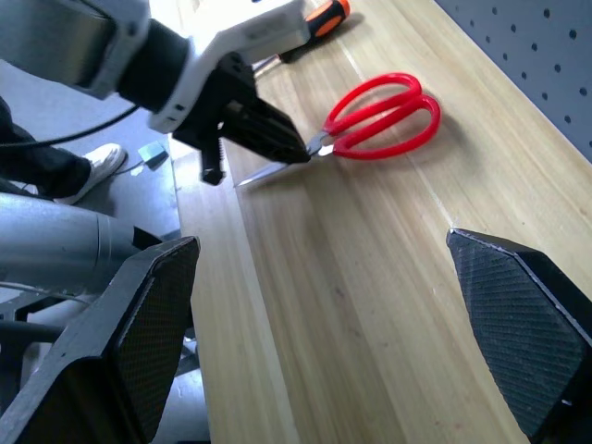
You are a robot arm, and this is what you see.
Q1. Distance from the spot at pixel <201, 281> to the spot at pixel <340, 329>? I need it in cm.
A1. Roughly 11.0 cm.

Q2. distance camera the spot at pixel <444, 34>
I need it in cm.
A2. Roughly 31.4 cm.

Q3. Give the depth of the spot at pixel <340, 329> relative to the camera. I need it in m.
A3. Roughly 0.225 m.

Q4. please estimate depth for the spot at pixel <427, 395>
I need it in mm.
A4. Roughly 197 mm.

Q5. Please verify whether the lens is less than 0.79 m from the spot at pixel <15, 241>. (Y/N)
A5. Y.

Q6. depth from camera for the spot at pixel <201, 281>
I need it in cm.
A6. Roughly 27.3 cm.

